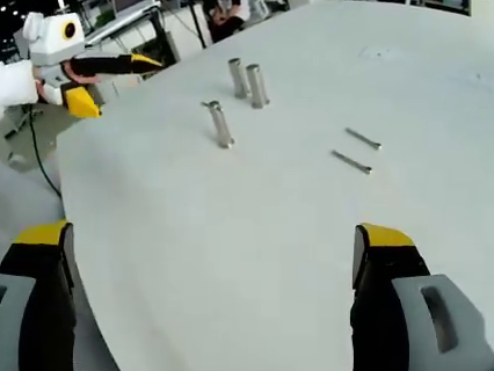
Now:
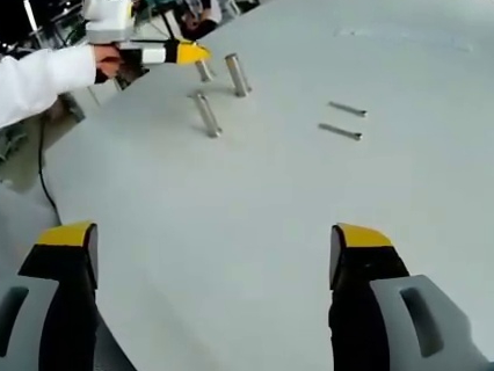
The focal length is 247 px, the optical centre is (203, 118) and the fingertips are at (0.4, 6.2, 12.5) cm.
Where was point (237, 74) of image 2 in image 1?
[256, 86]
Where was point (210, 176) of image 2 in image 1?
[215, 189]
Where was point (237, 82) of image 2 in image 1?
[255, 94]
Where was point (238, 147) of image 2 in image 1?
[249, 162]
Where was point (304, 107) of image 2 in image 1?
[319, 130]
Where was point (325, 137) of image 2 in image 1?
[336, 165]
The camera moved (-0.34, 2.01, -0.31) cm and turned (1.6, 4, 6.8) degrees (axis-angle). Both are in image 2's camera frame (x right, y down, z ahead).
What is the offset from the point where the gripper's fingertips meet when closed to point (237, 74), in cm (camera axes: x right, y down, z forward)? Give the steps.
In image 1: (256, 86)
Lens distortion: small
Without the rotation = (256, 86) rotated by (-1.6, -4, -6.8) degrees = (234, 88)
Shift in y = 88 − 74 = 14 px
Pixels from centre = 88 − 118 = -30 px
Depth = (focal length × move down − pixels from centre × move ahead) / shift = (247 × 2.01 − (-30) × (-0.31)) / 14 = (496.47 − 9.3) / 14 = 487.17 / 14 = 34.8 cm
Right of the camera = (x − centre x) × depth / focal length = (237 − 203) × 34.8 / 247 = 4.8 cm
Down from the camera = (y − centre y) × depth / focal length = (74 − 118) × 34.8 / 247 = -6.2 cm
From the fingertips = (right, down, depth) − fingertips = (4.8, -6.2, 34.8) − (0.4, 6.2, 12.5) = (4.4, -12.4, 22.3) cm
Between the fingers? no
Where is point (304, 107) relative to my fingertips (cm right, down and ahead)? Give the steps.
In image 1: (319, 130)
Lens distortion: small
Without the rotation = (319, 130) rotated by (-1.6, -4, -6.8) degrees = (300, 124)
Shift in y = 124 − 107 = 17 px
Pixels from centre = 124 − 118 = 6 px
Depth = (focal length × move down − pixels from centre × move ahead) / shift = (247 × 2.01 − 6 × (-0.31)) / 17 = (496.47 − (-1.86)) / 17 = 498.33 / 17 = 29.3 cm
Right of the camera ≈ 12.8 cm
Down from the camera ≈ -1.5 cm
From the fingertips = (right, down, depth) − fingertips = (12.8, -1.5, 29.3) − (0.4, 6.2, 12.5) = (12.4, -7.7, 16.8) cm
Between the fingers? no
